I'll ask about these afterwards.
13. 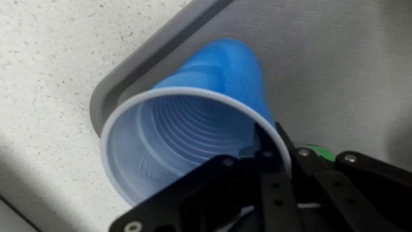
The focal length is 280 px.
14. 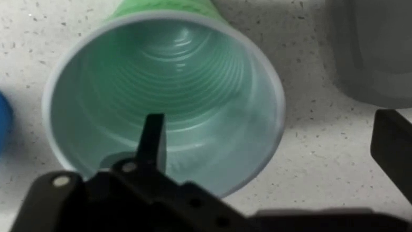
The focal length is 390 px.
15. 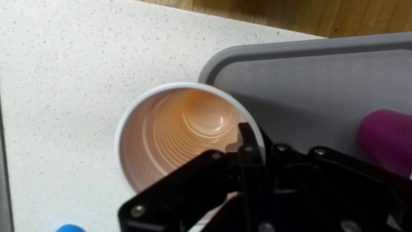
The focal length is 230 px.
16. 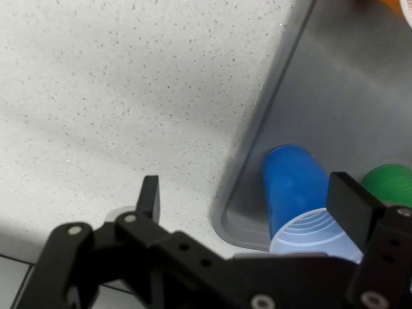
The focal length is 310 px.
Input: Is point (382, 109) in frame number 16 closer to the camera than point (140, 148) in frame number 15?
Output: no
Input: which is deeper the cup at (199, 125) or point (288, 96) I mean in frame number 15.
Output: point (288, 96)
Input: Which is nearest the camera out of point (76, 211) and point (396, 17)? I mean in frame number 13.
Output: point (396, 17)
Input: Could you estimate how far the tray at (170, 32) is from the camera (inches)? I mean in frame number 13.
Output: 8.5 inches
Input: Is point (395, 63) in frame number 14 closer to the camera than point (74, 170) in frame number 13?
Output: yes
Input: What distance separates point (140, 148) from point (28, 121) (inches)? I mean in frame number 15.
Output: 11.2 inches
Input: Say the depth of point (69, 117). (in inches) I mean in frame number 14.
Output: 6.3 inches
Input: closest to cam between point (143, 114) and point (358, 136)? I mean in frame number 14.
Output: point (143, 114)
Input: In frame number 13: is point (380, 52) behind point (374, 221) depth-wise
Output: yes
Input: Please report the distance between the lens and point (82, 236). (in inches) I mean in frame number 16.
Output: 4.0 inches
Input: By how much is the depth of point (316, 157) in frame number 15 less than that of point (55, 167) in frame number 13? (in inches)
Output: 8.6 inches
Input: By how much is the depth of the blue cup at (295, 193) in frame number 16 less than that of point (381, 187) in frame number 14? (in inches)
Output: 2.5 inches
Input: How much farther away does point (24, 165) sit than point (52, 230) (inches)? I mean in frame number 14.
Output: 8.6 inches
